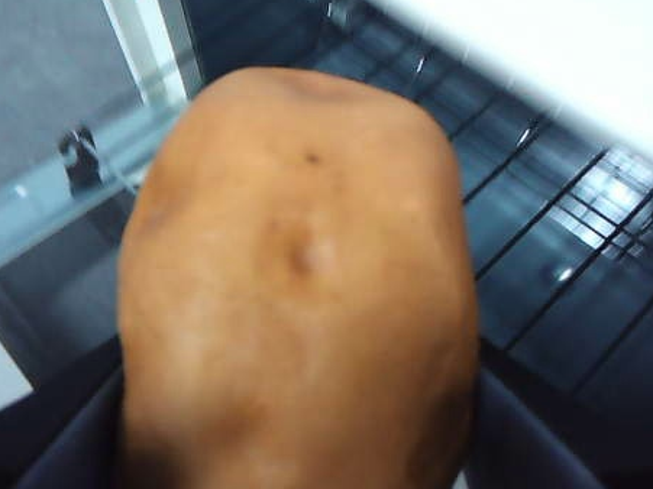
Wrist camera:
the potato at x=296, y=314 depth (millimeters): 83
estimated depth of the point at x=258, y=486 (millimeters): 81
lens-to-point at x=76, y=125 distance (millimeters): 361
